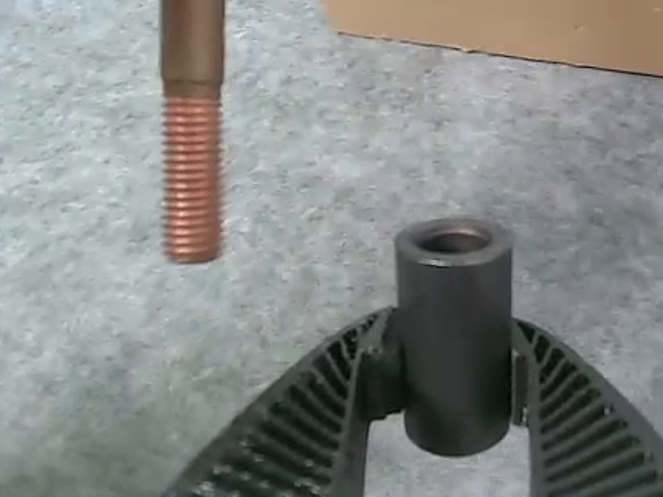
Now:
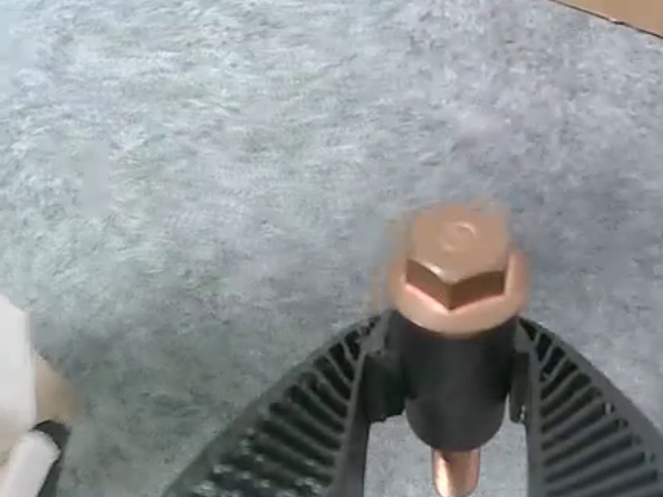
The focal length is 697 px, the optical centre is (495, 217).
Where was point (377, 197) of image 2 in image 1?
[269, 261]
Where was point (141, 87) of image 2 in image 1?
[16, 202]
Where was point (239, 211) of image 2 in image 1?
[135, 302]
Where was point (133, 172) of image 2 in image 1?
[22, 285]
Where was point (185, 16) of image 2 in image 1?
[49, 124]
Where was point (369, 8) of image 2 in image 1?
[231, 82]
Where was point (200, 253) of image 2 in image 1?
[103, 350]
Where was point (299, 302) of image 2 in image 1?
[208, 380]
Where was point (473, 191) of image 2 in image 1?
[362, 236]
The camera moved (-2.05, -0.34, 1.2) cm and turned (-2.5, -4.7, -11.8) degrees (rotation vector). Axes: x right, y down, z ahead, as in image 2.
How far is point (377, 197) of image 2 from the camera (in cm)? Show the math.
Match in image 1: (269, 261)
Lens distortion: small
With the camera's turn undone = (269, 261) rotated by (2.5, 4.7, 11.8) degrees = (329, 190)
Disparity in x = 329 - 377 = -48 px
Pixels from centre = 329 - 495 = -166 px
Depth = (focal length · move right - pixels from centre · move ahead) / disparity = (697 · (-2.05) - (-166) · 1.2) / (-48) = (-1428.85 - (-199.2)) / (-48) = -1229.65 / (-48) = 25.6 cm
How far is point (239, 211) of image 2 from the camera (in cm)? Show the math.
Match in image 1: (135, 302)
Lens distortion: small
With the camera's turn undone = (135, 302) rotated by (2.5, 4.7, 11.8) degrees = (199, 202)
Disparity in x = 199 - 239 = -40 px
Pixels from centre = 199 - 495 = -296 px
Depth = (focal length · move right - pixels from centre · move ahead) / disparity = (697 · (-2.05) - (-296) · 1.2) / (-40) = (-1428.85 - (-355.2)) / (-40) = -1073.65 / (-40) = 26.8 cm
